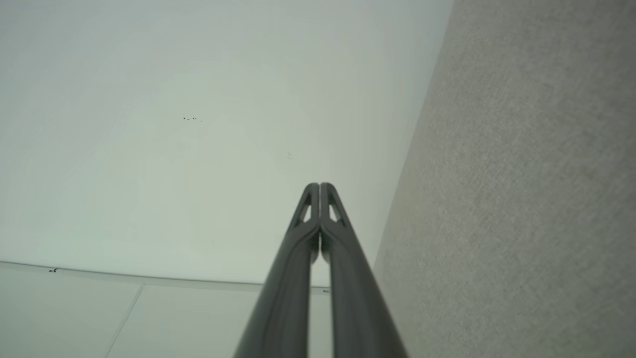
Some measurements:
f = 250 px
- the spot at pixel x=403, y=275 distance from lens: 0.371 m
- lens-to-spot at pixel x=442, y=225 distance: 0.264 m
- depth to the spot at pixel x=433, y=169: 0.298 m
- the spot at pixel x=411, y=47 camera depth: 0.496 m
